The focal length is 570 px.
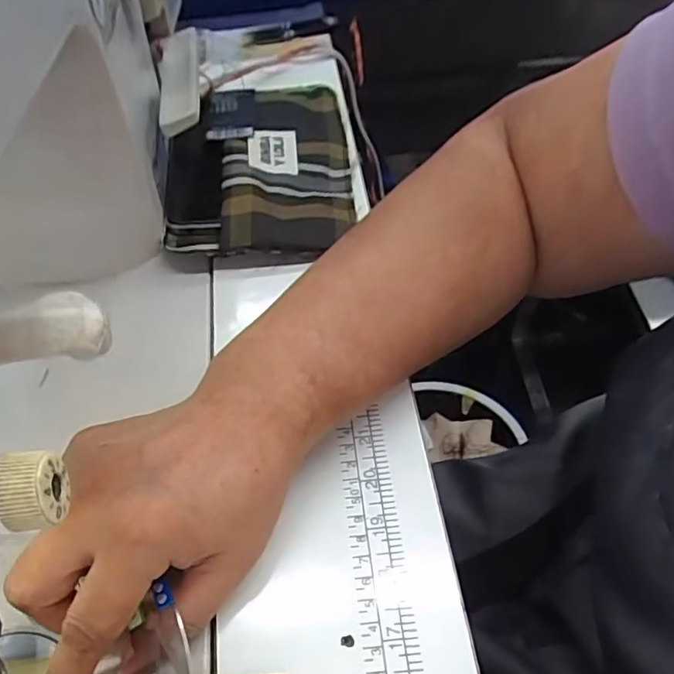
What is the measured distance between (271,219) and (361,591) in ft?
0.79

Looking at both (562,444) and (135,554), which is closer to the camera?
(135,554)

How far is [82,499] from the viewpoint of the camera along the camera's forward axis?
19.6cm

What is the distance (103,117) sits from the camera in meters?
0.32

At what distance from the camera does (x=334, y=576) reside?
0.771ft

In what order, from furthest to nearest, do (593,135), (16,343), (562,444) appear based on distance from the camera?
(562,444)
(593,135)
(16,343)

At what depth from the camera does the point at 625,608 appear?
245 mm

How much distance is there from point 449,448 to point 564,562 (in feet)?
1.76

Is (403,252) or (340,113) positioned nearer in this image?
(403,252)

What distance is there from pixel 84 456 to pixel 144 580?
5.7 cm

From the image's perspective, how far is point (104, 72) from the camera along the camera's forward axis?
0.31 meters

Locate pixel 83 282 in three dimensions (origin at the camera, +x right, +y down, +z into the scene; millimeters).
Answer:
(-164, -32, 367)

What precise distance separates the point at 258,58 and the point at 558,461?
0.43 metres

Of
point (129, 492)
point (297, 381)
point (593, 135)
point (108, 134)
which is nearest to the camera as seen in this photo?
point (129, 492)

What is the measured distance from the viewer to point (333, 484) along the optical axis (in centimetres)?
26.7

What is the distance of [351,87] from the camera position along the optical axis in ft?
1.96

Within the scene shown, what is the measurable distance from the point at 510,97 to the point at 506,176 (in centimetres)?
5.4

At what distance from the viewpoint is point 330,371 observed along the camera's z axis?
0.25m

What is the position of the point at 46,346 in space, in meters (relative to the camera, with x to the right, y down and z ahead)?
(-0.086, 0.003, 0.164)

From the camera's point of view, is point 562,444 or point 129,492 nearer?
point 129,492

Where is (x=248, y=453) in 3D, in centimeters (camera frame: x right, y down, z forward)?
(-3.6, 4.8, 22.5)

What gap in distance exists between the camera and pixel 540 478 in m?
0.44

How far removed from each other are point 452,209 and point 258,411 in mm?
151
